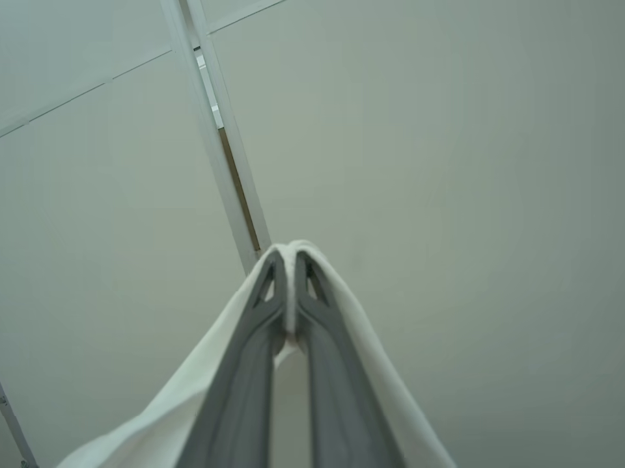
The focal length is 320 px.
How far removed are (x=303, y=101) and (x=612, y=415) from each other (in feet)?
2.530

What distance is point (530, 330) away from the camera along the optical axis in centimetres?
59.1

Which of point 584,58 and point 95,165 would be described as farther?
point 95,165

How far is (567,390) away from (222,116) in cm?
77.5

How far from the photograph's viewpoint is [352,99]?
53.6 cm

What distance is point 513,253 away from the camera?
56.2 centimetres

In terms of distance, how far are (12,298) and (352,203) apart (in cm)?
75.3

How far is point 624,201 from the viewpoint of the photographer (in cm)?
53.5

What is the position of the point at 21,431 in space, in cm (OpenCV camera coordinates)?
(-67.8, 46.6, 66.1)

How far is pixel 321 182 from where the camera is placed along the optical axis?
1.838 ft

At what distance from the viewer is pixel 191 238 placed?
0.591 m

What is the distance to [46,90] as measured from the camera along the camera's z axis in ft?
1.827

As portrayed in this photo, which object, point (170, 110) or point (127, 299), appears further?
point (127, 299)

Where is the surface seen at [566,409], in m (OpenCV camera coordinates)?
(0.456, 0.317, 0.608)

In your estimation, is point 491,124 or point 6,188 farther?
point 6,188

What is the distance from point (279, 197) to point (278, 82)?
19.3cm

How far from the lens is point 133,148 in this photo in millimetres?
570
